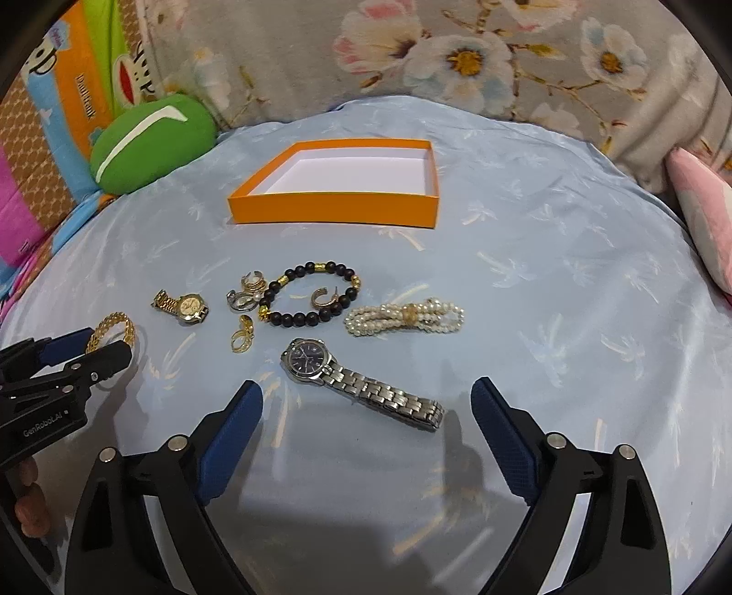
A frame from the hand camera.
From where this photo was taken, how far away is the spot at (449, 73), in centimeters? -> About 39.0 cm
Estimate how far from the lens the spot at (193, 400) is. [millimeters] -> About 136 mm
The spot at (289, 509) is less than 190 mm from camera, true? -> Yes
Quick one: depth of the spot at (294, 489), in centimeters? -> About 10.6 cm
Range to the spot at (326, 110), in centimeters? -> About 52.6 cm
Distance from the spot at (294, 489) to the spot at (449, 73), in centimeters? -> About 63.5 cm
